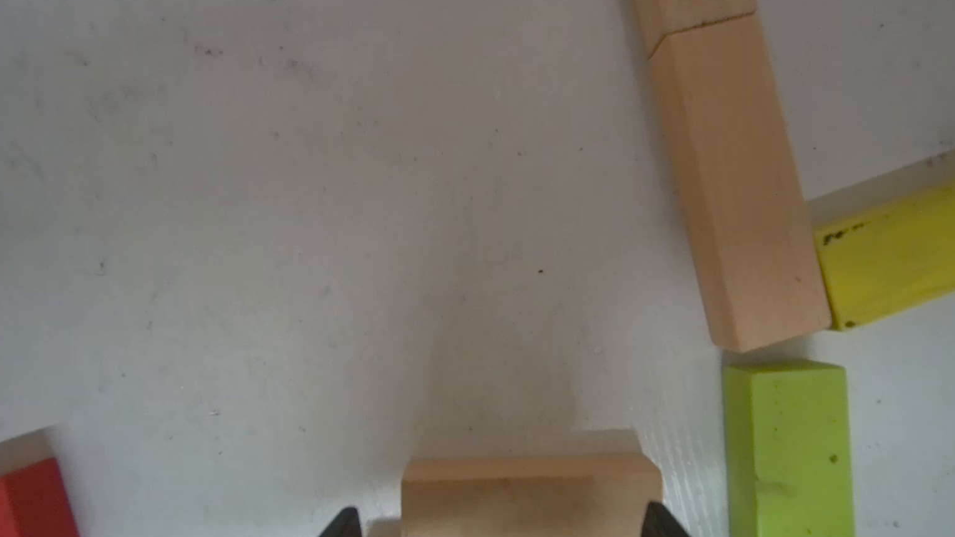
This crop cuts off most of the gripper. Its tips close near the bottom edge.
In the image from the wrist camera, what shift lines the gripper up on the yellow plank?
Slide 13.4 centimeters to the right and 4.6 centimeters up.

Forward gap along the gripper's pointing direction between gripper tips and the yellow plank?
Looks like 5.6 centimeters.

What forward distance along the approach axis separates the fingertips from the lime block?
About 2.6 centimeters, forward only.

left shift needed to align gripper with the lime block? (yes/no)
no

